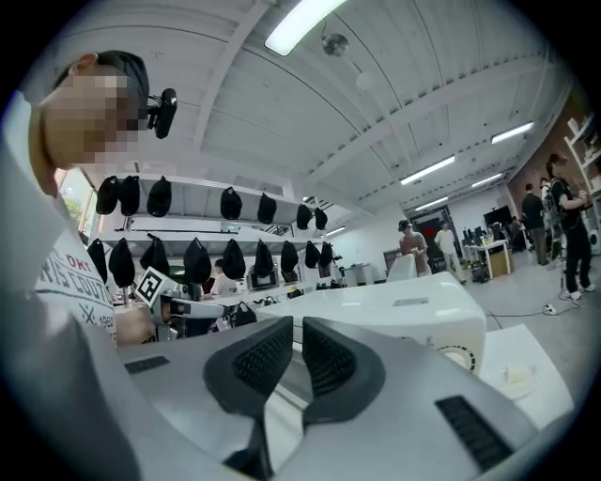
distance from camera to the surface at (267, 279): 4.4 ft
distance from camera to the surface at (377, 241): 13.6 ft
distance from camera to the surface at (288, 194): 7.2 ft
